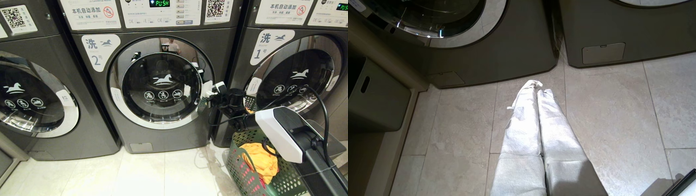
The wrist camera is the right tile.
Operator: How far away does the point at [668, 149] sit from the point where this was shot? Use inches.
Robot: about 30.3 in
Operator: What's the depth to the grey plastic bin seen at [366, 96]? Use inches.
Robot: about 36.6 in
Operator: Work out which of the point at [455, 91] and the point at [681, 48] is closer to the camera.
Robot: the point at [681, 48]
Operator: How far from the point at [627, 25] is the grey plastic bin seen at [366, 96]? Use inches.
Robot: about 43.3 in
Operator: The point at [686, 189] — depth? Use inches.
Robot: about 19.2 in
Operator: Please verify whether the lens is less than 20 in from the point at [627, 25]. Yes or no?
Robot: no
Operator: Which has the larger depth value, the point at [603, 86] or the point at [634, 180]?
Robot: the point at [603, 86]
